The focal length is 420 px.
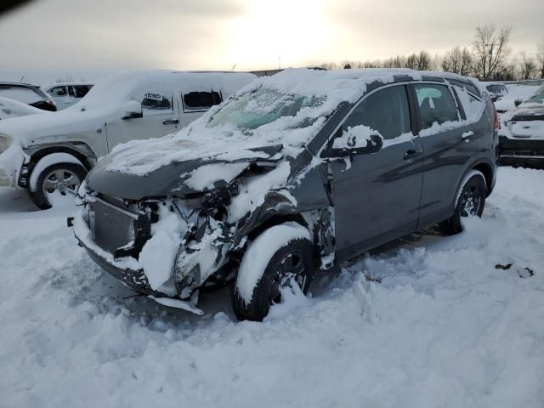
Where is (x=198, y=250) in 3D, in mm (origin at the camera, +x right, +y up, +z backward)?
(-453, -285, -2609)

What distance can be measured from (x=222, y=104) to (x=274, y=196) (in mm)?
2111

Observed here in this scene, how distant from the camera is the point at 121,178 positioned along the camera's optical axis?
2.96 metres

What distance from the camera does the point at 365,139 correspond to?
3252 mm

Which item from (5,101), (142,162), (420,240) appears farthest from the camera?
(5,101)

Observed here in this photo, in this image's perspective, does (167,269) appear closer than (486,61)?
Yes

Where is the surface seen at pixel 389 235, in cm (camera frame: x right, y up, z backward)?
(105, -28, -379)

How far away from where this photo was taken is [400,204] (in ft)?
12.4

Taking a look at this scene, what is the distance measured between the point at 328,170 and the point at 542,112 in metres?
7.20

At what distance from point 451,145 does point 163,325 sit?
317cm

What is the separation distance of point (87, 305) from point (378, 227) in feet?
7.94

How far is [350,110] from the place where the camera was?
11.0 feet

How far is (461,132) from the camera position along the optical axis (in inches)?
170

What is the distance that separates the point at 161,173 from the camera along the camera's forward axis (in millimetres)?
2777

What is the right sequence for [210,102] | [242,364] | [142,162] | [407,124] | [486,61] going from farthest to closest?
[486,61] → [210,102] → [407,124] → [142,162] → [242,364]

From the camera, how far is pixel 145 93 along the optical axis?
22.6 ft

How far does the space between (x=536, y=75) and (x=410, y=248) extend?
243 feet

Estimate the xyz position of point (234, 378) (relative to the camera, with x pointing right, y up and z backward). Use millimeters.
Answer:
(-217, -1000, -2426)

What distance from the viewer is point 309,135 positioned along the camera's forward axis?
3.16 m

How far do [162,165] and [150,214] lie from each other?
1.13 feet

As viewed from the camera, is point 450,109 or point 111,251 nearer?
point 111,251

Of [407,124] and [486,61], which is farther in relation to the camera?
[486,61]

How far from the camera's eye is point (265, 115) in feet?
12.3
